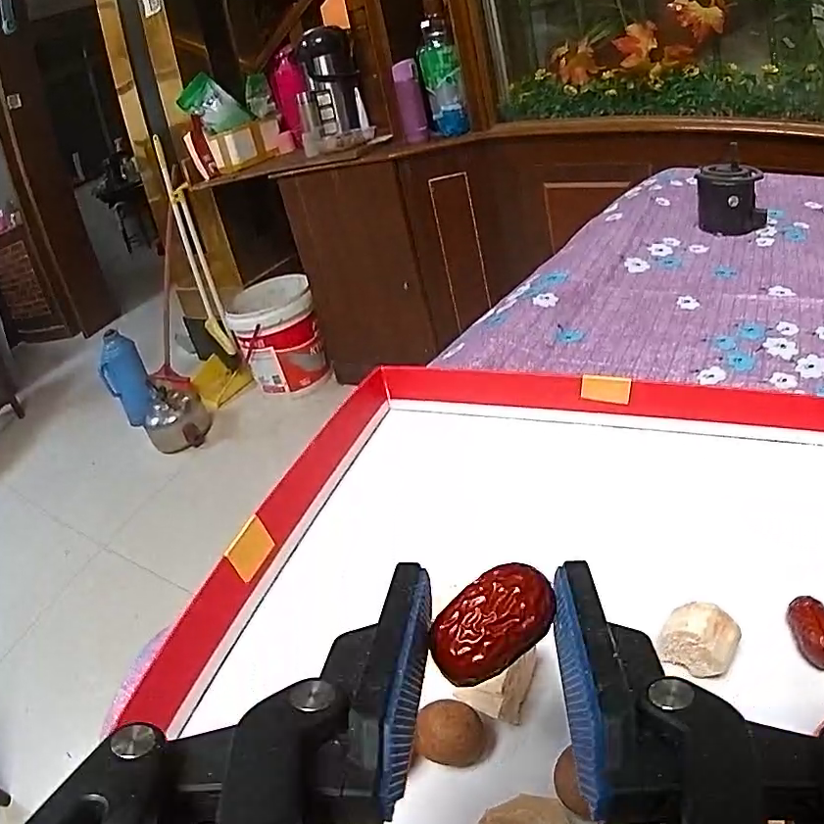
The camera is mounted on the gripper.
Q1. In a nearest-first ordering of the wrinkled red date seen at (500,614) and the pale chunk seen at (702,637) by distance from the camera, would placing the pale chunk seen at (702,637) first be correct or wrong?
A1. wrong

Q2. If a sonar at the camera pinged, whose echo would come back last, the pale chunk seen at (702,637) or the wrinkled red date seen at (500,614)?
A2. the pale chunk

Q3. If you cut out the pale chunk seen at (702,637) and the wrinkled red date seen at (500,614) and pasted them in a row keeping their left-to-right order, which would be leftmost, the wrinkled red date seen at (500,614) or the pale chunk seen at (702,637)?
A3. the wrinkled red date

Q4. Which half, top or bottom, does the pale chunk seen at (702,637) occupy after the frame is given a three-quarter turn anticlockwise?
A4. bottom

